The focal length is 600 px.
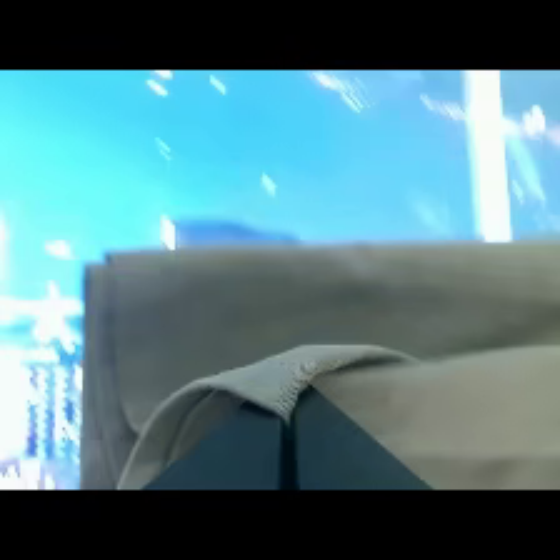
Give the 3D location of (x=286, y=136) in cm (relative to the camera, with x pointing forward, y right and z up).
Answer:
(31.4, 1.3, 8.0)

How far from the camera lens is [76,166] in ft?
0.889

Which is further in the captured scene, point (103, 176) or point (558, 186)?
point (558, 186)

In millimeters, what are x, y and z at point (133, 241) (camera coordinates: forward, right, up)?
(279, -59, 23)

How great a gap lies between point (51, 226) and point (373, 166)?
0.174m

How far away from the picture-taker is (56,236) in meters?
0.267

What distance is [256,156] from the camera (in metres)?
0.306

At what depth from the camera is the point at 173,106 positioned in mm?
294

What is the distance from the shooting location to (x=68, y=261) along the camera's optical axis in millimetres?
268

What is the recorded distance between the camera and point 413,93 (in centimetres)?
35.0

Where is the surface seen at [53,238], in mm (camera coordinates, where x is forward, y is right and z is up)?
(266, -92, 23)

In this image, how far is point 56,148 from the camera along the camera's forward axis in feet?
0.882

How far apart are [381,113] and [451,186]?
0.060 m

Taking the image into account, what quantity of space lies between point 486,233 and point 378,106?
0.324ft

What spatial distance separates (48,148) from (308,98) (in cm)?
13.8

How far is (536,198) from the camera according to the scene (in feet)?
1.231

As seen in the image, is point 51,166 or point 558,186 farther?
point 558,186

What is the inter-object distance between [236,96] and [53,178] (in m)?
0.102

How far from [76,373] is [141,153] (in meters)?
0.106

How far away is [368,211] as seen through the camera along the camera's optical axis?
1.077ft
